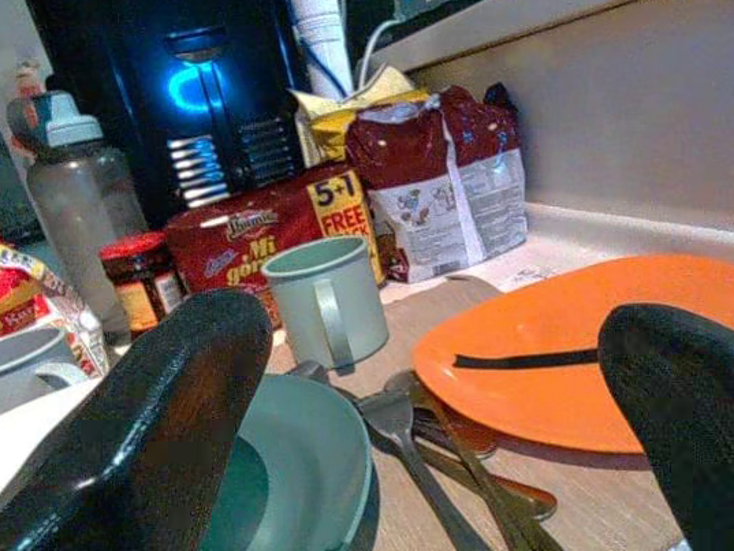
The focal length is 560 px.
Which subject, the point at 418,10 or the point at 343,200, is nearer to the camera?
the point at 343,200

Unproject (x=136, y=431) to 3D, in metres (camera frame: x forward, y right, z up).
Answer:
(0.063, -0.025, -0.017)

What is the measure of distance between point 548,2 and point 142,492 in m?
0.456

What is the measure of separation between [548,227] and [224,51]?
1.371 feet

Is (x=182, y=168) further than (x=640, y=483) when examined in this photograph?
Yes

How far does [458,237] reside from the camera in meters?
0.540

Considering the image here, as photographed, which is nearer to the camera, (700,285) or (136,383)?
(136,383)

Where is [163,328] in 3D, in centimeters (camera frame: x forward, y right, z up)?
(7.9, -2.8, -0.7)

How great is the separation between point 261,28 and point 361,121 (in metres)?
0.217

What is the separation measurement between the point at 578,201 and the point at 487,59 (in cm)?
18.2

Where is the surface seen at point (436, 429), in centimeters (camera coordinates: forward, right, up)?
(30.3, 3.8, -8.4)

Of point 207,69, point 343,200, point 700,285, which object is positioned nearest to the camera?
point 700,285

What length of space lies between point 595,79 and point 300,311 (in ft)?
0.990

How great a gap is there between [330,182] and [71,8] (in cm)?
33.4

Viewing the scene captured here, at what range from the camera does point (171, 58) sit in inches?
24.46

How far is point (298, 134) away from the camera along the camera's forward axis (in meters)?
0.686

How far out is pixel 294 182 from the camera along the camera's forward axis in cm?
52.5

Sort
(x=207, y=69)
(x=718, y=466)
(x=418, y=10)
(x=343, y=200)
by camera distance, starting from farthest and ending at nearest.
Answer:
(x=418, y=10) > (x=207, y=69) > (x=343, y=200) > (x=718, y=466)

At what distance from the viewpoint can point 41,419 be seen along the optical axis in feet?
1.002

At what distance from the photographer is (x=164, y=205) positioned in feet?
2.120

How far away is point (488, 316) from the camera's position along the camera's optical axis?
40.3cm

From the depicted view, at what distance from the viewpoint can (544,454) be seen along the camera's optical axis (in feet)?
0.882

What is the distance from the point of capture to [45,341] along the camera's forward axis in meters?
0.415
